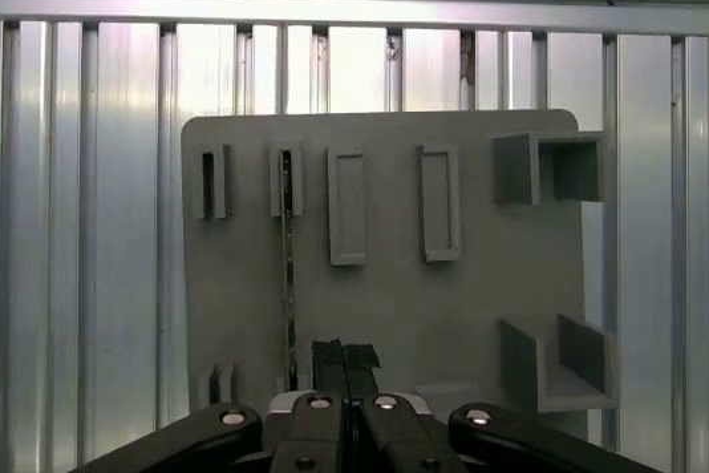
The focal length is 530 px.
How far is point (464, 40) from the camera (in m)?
0.29
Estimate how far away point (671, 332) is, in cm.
28.6
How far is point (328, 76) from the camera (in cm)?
27.8
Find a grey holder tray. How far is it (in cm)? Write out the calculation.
Position in the image: (437, 219)
Opposite edges: (186, 268), (581, 260)
Apparent size = √((581 - 186)² + (268 - 260)²) = 395 px
True size ≈ 20.6 cm
Distance from the camera = focal length · true size / apparent size = 530 · 20.6 / 395 = 27.6 cm
